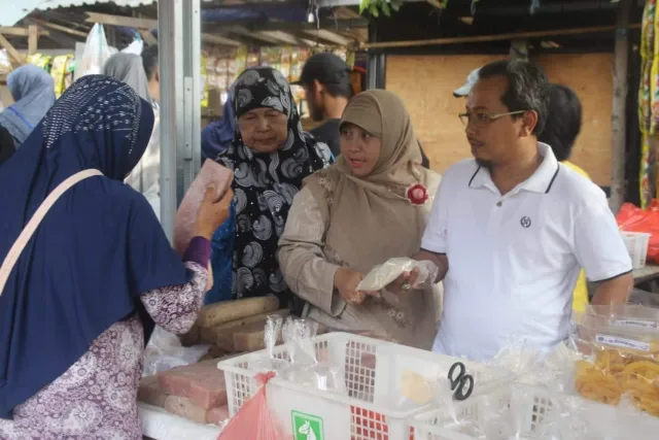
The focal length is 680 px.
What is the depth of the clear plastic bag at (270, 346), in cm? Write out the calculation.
Edges: (269, 315), (272, 371)
Physical span ≈ 12.6 cm
Apparent span = √((272 - 269)² + (371 - 315)²) = 56 px
Depth = focal length × physical span / apparent span = 680 × 12.6 / 56 = 153.0 cm
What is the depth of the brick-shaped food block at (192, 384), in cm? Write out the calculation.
Edges: (160, 386), (223, 375)
Physical span ≈ 15.5 cm
Apparent span = √((223 - 160)² + (386 - 375)²) = 64 px
Depth = focal length × physical span / apparent span = 680 × 15.5 / 64 = 164.7 cm
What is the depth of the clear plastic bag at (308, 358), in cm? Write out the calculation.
Edges: (312, 322), (312, 387)
Physical span ≈ 14.4 cm
Apparent span = 387 - 322 = 65 px
Depth = focal length × physical span / apparent span = 680 × 14.4 / 65 = 150.6 cm
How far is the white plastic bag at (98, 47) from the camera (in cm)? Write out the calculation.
Edges: (105, 32), (75, 78)
Physical span ≈ 35.0 cm
Apparent span = √((105 - 75)² + (78 - 32)²) = 55 px
Depth = focal length × physical span / apparent span = 680 × 35.0 / 55 = 432.7 cm
